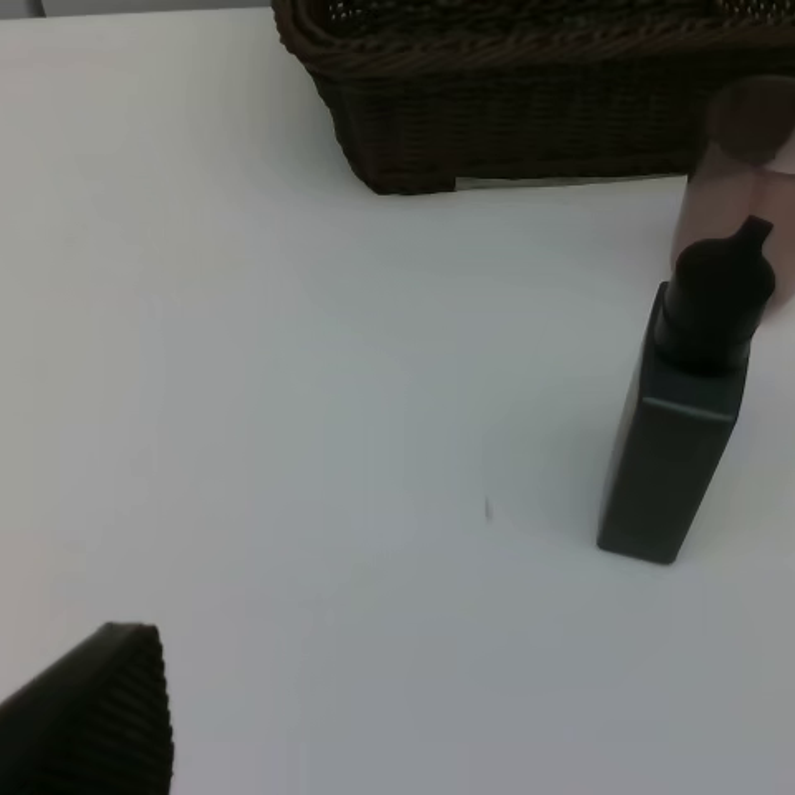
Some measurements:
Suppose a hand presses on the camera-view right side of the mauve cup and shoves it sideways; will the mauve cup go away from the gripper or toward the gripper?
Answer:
toward the gripper
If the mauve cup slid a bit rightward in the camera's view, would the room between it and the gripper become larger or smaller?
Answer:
larger
